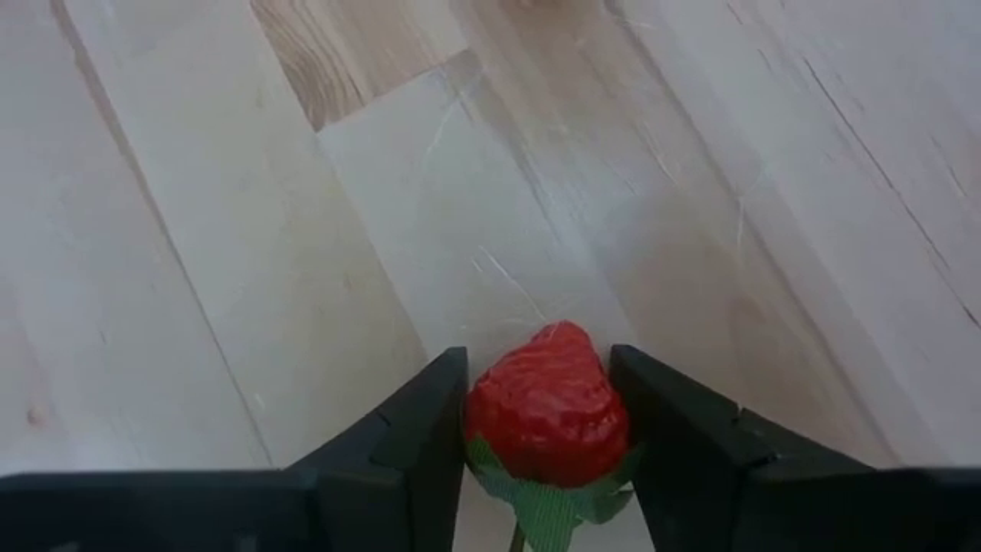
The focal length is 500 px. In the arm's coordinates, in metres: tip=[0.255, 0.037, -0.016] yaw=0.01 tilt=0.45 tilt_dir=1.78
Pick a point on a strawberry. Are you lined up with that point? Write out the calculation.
Strawberry: pixel (546, 413)
Going straight down, the gripper lands at: (541, 363)
Offset right in the picture ≈ 0.000 m
Offset up in the picture ≈ -0.006 m
Picture right, in the arm's axes = (cos(yaw), sin(yaw)) = (cos(0.01), sin(0.01)) = (1.000, 0.010)
Picture up, in the arm's axes = (-sin(yaw), cos(yaw)) = (-0.010, 1.000)
Move = offset right × picture right + offset up × picture up = 0.000 × (1.000, 0.010) + (-0.006) × (-0.010, 1.000) = (0.000, -0.006) m
New position = tip + move = (0.255, 0.037) + (0.000, -0.006) = (0.255, 0.031) m
Length of the move = √(0.000² + (-0.006)²) = 0.006 m
Lined up (within 0.02 m)? 0.006 < 0.02, so yes
